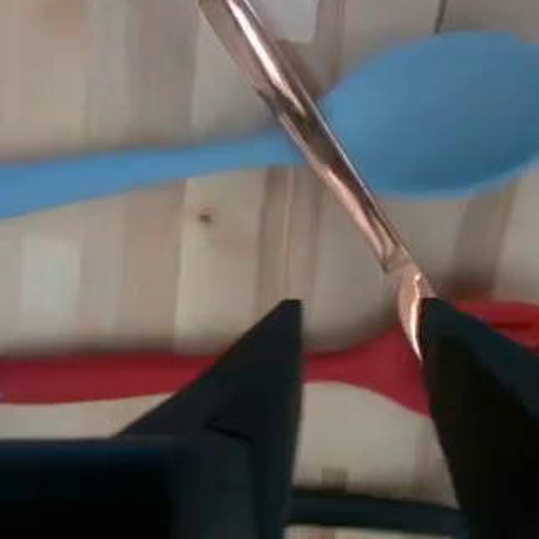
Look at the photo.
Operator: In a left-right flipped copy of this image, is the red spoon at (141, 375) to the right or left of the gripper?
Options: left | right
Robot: right
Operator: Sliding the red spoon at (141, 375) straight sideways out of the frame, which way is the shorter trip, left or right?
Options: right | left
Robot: left
